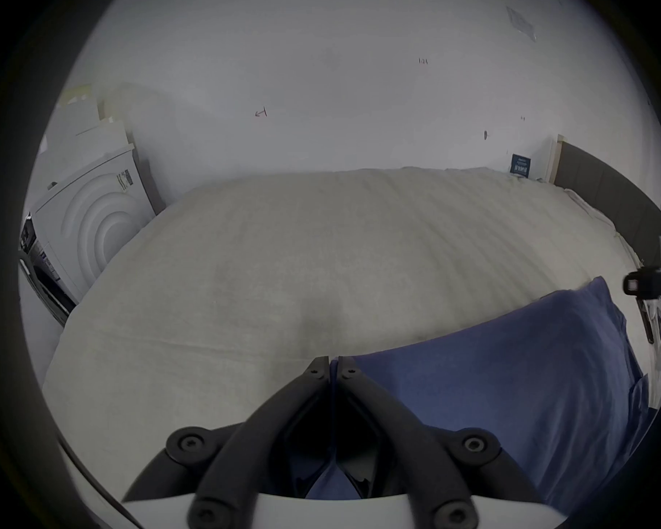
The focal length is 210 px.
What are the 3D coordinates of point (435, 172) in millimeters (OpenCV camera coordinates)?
(389, -342, 653)

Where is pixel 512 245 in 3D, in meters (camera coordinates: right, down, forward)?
(0.348, -0.039, 0.294)

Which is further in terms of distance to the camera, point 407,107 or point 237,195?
point 407,107

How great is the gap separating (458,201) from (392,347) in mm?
432

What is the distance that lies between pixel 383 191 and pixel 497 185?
489 mm

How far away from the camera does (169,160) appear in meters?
0.68

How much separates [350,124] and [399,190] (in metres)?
0.40

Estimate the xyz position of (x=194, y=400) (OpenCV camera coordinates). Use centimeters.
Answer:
(-13.9, 13.7, 15.0)

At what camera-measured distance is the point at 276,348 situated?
0.647 feet

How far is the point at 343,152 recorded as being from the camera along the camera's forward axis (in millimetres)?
745

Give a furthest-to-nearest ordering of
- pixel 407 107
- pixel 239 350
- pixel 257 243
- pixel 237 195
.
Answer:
pixel 407 107 > pixel 237 195 > pixel 257 243 > pixel 239 350

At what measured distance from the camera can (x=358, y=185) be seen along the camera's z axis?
0.55m

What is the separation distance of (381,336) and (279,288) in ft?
0.46

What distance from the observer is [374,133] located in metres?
0.70

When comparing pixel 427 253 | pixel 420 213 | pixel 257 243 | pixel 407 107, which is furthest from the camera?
pixel 407 107

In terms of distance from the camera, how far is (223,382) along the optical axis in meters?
0.17

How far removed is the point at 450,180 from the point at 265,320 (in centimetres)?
68.1

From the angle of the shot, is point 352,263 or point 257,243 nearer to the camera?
point 352,263

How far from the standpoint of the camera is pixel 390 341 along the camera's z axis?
0.636 feet

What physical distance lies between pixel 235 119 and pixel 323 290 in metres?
0.80

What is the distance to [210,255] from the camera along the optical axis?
33.5cm

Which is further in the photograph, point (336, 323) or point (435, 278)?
point (435, 278)

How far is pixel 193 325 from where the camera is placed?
22.1 cm
